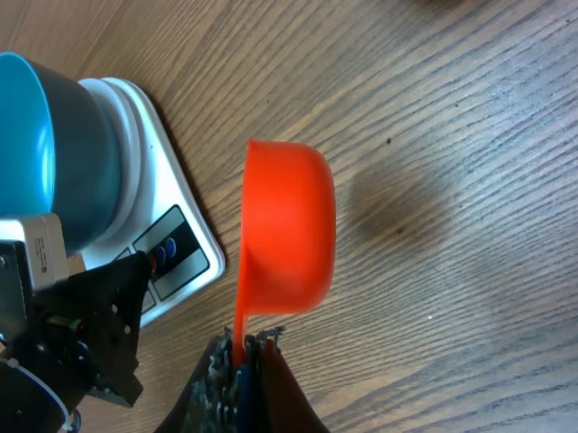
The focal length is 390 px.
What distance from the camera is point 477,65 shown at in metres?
0.203

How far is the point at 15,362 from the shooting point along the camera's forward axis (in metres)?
0.202

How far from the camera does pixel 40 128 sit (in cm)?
33.8

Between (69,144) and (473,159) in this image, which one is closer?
(473,159)

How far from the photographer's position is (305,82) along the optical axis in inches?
10.01

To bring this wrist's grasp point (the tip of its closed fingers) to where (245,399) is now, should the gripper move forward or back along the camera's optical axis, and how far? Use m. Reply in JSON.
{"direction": "back", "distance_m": 0.029}

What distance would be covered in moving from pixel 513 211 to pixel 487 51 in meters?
0.080

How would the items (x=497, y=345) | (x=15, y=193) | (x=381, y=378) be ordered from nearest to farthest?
(x=497, y=345) → (x=381, y=378) → (x=15, y=193)

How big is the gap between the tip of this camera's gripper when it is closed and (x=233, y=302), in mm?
204

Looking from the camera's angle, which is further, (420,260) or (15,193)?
(15,193)

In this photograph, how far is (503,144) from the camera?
0.198m

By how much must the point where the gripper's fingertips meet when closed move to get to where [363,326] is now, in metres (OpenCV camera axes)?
(0.053, 0.032, 0.145)

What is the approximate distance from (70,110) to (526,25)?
265 millimetres

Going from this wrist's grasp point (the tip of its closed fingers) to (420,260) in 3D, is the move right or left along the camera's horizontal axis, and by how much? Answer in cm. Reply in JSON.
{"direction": "right", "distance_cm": 8.0}

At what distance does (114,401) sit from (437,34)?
283 mm

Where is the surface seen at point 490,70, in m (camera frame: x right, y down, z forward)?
(0.099, -0.072, 0.200)

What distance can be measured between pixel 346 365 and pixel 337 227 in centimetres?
8.5

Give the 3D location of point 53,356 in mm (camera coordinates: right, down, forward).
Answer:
(-136, 81, 213)

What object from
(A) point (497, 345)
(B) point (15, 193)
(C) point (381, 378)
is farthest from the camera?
(B) point (15, 193)

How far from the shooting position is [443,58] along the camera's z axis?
211mm

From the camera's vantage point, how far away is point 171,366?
0.332 meters

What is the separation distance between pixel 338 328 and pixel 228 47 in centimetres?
21.5

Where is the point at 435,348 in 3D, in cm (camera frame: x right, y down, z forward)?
(7.8, 7.1, 21.8)

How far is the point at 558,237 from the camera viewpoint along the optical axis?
189mm

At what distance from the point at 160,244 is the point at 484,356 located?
22.9 cm

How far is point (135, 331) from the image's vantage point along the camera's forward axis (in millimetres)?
273

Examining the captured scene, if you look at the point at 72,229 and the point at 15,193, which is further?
the point at 15,193
